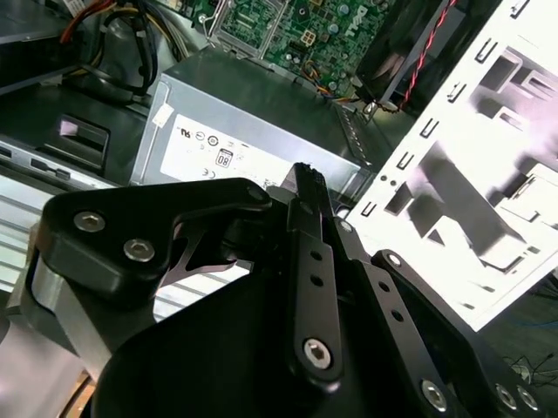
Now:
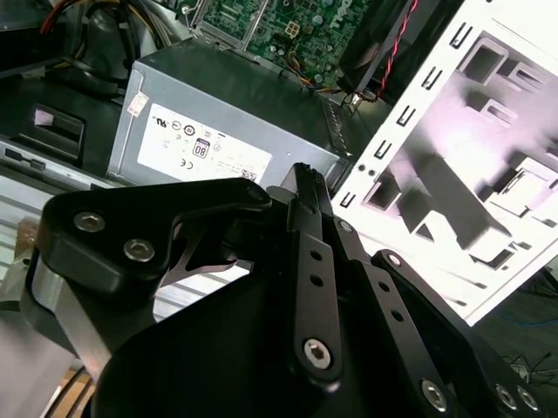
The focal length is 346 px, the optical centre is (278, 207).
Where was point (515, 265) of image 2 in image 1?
[524, 269]
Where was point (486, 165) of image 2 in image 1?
[497, 170]
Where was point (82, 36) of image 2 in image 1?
[99, 44]
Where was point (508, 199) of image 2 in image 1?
[519, 204]
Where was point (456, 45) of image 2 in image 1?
[481, 60]
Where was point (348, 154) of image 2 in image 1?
[368, 164]
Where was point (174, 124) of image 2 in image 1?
[198, 134]
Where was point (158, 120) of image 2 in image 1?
[182, 131]
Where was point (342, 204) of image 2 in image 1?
[363, 213]
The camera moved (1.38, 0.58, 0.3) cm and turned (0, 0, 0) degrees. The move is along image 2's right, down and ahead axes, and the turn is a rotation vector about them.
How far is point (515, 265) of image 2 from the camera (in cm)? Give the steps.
Match in image 1: (524, 269)
Lens distortion: small
With the camera's turn undone = (524, 269) rotated by (0, 0, 0) degrees = (524, 269)
Shift in x = 524 - 515 = 9 px, too small to triangulate
Estimated depth ~ 46.1 cm
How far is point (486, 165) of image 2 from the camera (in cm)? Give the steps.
Match in image 1: (497, 170)
Lens distortion: small
With the camera's turn undone = (497, 170) rotated by (0, 0, 0) degrees = (497, 170)
Shift in x = 497 - 486 = 11 px
Pixels from centre = 497 - 278 = 219 px
Depth = (focal length * move right - pixels from centre * move ahead) / shift = (346 * 1.38 - 219 * 0.3) / 11 = (477.48 - 65.7) / 11 = 411.78 / 11 = 37.4 cm
